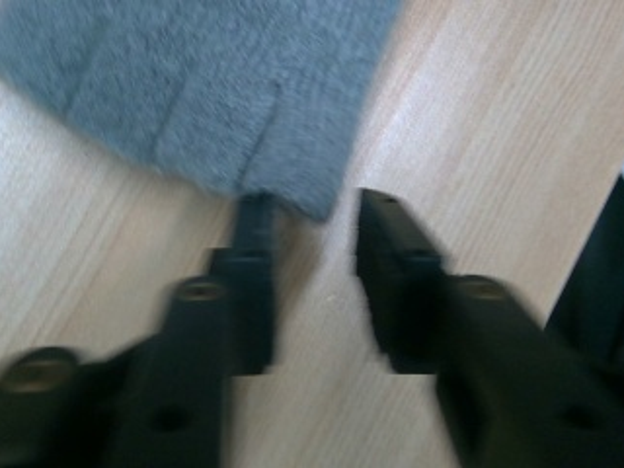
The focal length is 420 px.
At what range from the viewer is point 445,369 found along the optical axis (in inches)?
3.01

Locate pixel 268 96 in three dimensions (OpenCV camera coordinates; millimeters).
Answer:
(-12, -38, 116)

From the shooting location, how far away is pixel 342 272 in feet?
0.43

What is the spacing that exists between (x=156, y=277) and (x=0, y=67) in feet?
0.21

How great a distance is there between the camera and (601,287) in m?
0.17

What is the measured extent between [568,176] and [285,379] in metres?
0.12

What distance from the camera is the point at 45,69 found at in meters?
0.10

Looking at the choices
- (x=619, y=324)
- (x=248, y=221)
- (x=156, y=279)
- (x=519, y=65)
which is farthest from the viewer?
(x=619, y=324)

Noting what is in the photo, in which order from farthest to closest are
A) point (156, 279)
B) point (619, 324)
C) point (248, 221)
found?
1. point (619, 324)
2. point (156, 279)
3. point (248, 221)

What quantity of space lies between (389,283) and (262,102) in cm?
6.3

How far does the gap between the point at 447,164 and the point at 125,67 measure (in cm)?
9.8

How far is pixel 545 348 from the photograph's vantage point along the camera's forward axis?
2.48 inches

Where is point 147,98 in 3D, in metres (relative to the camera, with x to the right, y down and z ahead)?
(-0.043, -0.035, 0.108)

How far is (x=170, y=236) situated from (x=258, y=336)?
1.92 inches

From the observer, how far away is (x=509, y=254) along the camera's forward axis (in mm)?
145

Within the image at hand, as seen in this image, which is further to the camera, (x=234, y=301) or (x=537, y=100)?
(x=537, y=100)

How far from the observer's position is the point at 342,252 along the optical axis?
130 mm

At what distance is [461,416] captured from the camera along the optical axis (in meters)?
0.07

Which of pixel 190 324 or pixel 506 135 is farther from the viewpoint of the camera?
pixel 506 135

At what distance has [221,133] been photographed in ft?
0.37

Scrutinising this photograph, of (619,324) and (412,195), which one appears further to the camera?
(619,324)

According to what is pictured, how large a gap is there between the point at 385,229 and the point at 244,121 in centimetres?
5.1

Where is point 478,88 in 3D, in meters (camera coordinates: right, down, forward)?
(0.053, -0.046, 0.138)
